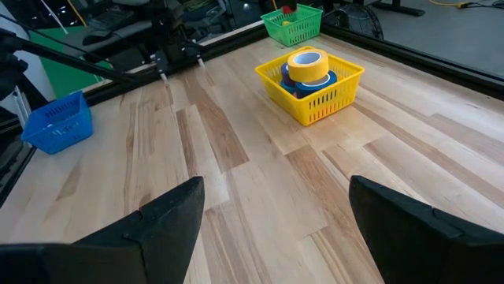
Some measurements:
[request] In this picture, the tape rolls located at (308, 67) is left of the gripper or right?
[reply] right
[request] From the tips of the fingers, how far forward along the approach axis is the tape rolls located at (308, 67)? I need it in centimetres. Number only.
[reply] 27.9
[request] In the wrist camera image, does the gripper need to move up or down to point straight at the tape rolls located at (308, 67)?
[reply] up
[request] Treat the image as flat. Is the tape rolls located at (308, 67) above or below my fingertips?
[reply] above
